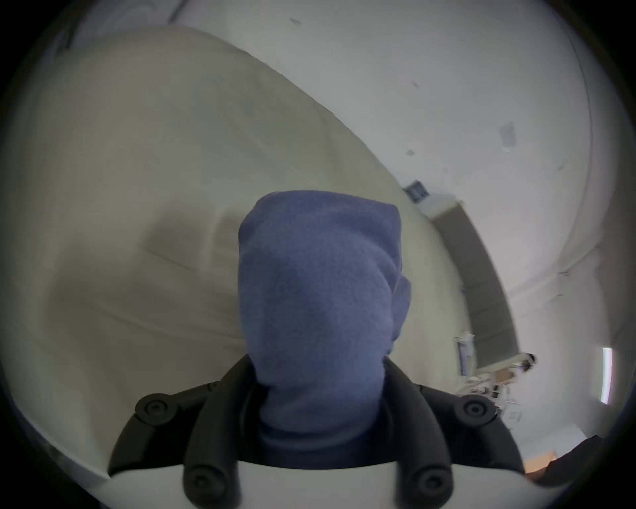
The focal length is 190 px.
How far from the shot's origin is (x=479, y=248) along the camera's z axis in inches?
37.49

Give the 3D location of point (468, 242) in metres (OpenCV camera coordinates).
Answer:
(1.037, -0.089, 1.030)

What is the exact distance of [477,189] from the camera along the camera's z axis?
3.423 feet

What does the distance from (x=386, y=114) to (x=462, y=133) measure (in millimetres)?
508

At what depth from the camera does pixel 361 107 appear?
755 mm

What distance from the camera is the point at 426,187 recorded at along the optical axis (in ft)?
3.705

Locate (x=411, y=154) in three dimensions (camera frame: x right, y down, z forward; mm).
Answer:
(564, -612, 948)

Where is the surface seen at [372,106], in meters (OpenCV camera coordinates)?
(0.276, -0.764, 0.741)

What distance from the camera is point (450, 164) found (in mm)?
948

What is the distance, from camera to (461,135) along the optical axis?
758mm

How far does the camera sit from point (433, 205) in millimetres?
1256

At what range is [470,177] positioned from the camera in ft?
3.230

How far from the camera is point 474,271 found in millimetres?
927

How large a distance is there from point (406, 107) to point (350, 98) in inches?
12.03

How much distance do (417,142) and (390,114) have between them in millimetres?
249
